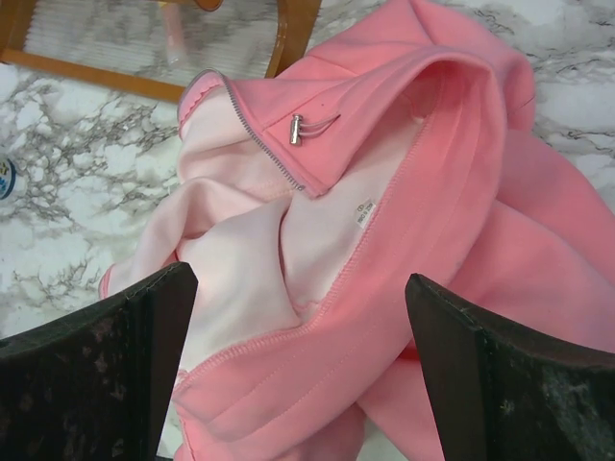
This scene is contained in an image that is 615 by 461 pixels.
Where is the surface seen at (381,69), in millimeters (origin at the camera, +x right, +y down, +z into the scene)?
(48, -112, 256)

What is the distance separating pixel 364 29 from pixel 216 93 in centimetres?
14.8

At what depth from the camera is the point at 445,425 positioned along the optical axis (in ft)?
0.345

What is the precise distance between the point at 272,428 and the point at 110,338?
0.174m

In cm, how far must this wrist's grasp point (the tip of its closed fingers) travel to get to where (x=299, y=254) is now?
11.4

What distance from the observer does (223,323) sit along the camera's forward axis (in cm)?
25.3

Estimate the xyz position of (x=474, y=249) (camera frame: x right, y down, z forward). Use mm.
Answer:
(109, 11, 249)

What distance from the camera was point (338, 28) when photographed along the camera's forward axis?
389mm

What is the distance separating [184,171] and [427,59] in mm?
253

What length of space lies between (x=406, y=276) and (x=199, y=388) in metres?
0.156

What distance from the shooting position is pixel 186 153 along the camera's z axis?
14.53 inches

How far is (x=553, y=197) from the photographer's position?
271 millimetres

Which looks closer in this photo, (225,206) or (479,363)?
(479,363)

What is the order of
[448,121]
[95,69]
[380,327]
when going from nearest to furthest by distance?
[380,327]
[448,121]
[95,69]

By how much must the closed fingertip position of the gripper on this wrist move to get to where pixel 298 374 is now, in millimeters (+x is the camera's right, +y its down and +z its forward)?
(-2, 68, 85)

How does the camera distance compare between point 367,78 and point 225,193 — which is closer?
point 367,78

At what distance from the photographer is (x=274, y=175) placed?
0.347 metres

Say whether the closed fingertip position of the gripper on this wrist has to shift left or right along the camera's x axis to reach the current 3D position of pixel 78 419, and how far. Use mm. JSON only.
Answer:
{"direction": "left", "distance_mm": 43}

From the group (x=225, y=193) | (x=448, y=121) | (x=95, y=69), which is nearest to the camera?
(x=448, y=121)

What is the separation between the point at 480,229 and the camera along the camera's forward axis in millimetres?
239

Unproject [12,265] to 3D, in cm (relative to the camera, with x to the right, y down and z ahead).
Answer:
(-43.6, 4.7, 54.5)

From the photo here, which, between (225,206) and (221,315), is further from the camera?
(225,206)

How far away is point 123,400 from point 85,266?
468mm

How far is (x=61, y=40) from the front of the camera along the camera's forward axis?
54.5cm

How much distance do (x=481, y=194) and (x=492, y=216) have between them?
19mm

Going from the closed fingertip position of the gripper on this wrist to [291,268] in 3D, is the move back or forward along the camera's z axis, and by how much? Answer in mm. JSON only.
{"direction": "forward", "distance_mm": 111}

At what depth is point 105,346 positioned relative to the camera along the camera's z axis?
0.088 meters
